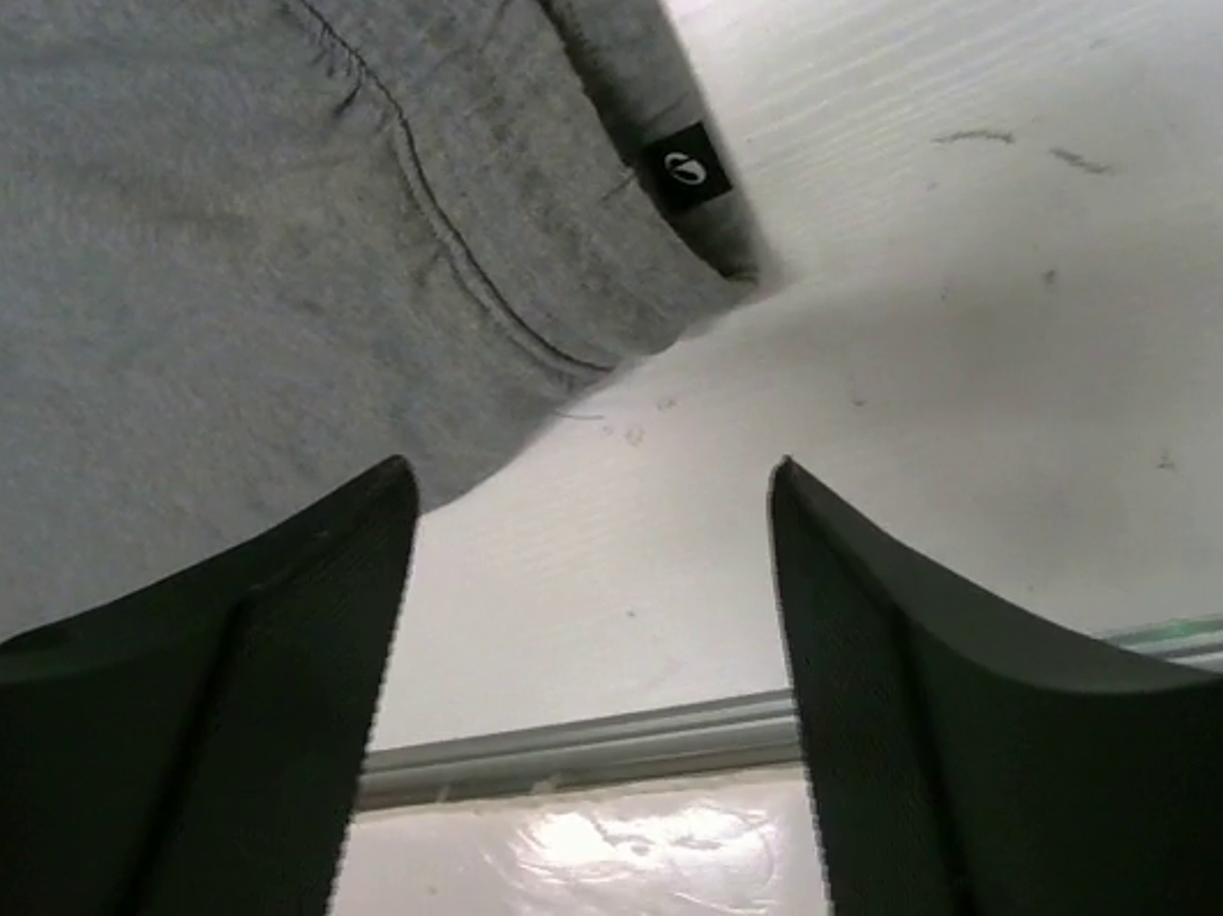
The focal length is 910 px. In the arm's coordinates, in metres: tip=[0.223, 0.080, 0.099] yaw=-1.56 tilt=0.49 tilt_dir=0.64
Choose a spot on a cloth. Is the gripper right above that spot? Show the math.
Cloth: at (275, 102)
Where the gripper would land: (693, 311)
Offset right in the image ≈ -0.119 m
Offset up in the image ≈ 0.036 m
Image right, in the arm's axes = (cos(yaw), sin(yaw)) = (cos(-1.56), sin(-1.56)) = (0.011, -1.000)
Image up, in the arm's axes = (-sin(yaw), cos(yaw)) = (1.000, 0.011)
Move = offset right × image right + offset up × image up = -0.119 × (0.011, -1.000) + 0.036 × (1.000, 0.011) = (0.035, 0.119) m
New position = tip + move = (0.223, 0.080) + (0.035, 0.119) = (0.258, 0.199) m
Distance to move = √(0.035² + 0.119²) = 0.124 m
Lined up (within 0.02 m)? 0.124 ≥ 0.02, so no
